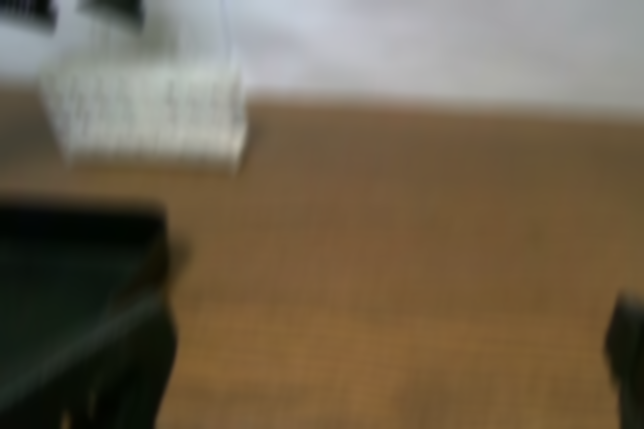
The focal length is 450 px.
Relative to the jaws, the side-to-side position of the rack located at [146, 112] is 9.7 in left.
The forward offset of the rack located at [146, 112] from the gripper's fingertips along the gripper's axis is 13.5 in.
